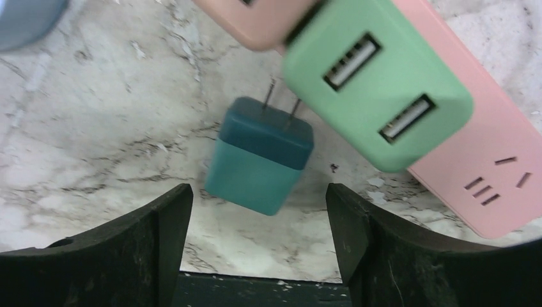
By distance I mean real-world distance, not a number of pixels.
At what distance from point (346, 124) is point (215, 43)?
8.9 centimetres

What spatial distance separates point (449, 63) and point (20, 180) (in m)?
0.238

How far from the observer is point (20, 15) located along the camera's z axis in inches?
4.24

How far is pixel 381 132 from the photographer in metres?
0.063

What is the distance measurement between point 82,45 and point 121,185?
0.262ft

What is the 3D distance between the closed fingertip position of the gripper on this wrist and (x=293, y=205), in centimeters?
2.6

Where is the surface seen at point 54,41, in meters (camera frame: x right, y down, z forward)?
(-0.105, -0.054, 0.131)

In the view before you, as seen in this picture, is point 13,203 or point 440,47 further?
point 13,203

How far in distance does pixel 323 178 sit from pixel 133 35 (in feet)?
0.387

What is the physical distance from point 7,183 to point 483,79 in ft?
0.853

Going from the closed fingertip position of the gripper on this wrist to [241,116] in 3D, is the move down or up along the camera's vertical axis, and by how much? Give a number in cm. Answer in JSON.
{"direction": "up", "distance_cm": 3.5}

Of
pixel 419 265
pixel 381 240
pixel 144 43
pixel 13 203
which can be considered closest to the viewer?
pixel 419 265

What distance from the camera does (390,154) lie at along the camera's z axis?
64 mm

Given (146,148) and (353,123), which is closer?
(353,123)

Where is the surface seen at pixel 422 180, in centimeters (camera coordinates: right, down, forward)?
(6.5, 1.1, 12.0)

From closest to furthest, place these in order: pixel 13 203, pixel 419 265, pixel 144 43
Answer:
pixel 419 265 → pixel 144 43 → pixel 13 203

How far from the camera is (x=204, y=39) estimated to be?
126 millimetres

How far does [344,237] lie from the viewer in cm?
11.7

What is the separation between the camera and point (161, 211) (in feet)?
0.344

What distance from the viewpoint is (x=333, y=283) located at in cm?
19.3

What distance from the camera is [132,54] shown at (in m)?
0.131

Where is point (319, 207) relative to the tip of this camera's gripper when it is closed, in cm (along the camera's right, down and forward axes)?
(3.4, 1.2, 1.4)

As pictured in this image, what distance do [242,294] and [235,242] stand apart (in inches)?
2.05

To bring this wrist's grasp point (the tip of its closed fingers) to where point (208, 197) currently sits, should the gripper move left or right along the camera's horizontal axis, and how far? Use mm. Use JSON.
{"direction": "left", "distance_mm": 32}

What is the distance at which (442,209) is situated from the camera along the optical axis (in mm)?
157

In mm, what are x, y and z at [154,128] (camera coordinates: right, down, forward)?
(-63, -15, 148)

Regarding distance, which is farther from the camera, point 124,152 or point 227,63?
point 124,152
